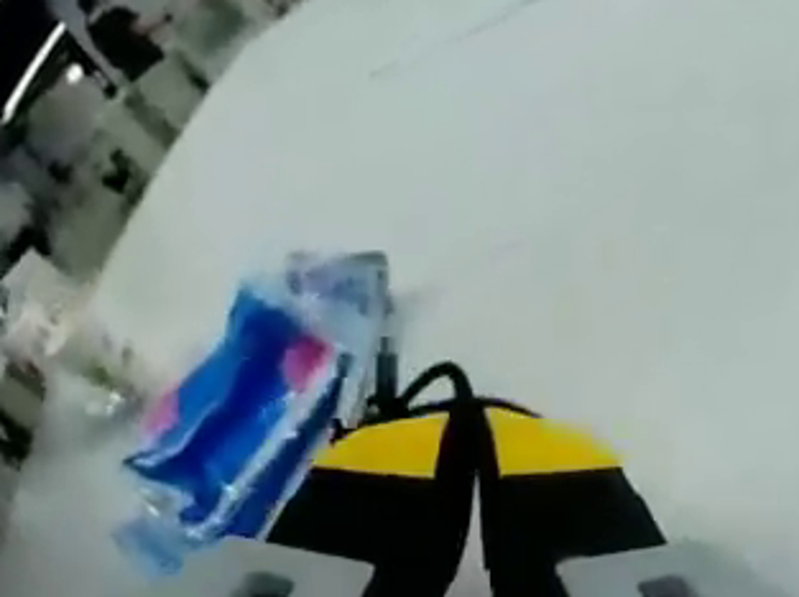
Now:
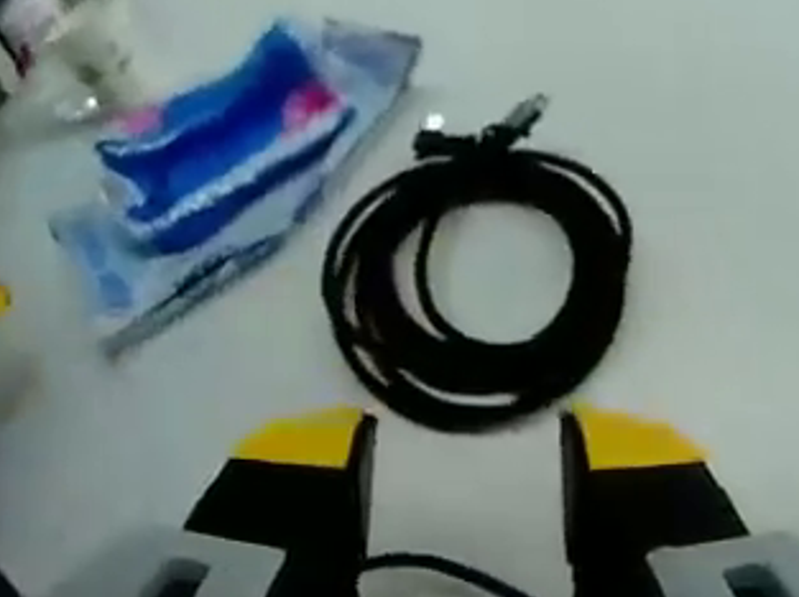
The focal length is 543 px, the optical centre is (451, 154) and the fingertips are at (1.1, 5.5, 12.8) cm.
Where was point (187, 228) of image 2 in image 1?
[240, 518]
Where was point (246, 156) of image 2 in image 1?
[268, 431]
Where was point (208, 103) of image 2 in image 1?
[211, 392]
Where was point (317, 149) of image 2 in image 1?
[330, 403]
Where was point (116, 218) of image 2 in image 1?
[172, 527]
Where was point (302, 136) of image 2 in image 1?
[311, 393]
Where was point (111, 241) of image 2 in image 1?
[177, 546]
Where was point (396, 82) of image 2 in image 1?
[379, 305]
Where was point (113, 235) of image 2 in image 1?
[177, 542]
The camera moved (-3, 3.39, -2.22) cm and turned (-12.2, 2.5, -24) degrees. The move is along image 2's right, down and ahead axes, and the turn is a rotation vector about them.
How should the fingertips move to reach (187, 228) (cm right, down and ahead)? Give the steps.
In image 1: (240, 518)
Lens distortion: too large to triangulate
Depth by eye ≈ 23.6 cm
Right of the camera ≈ -12.6 cm
Down from the camera ≈ 3.5 cm
Offset = (right, down, depth) - fingertips = (-12.6, 3.5, 23.6) - (1.1, 5.5, 12.8) = (-13.7, -2.0, 10.8) cm
Is that point where the fingertips would close? no
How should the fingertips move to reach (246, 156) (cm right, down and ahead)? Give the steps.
In image 1: (268, 431)
Lens distortion: too large to triangulate
Depth by eye ≈ 25.6 cm
Right of the camera ≈ -10.2 cm
Down from the camera ≈ 0.1 cm
Offset = (right, down, depth) - fingertips = (-10.2, 0.1, 25.6) - (1.1, 5.5, 12.8) = (-11.3, -5.4, 12.8) cm
Is that point where the fingertips would close? no
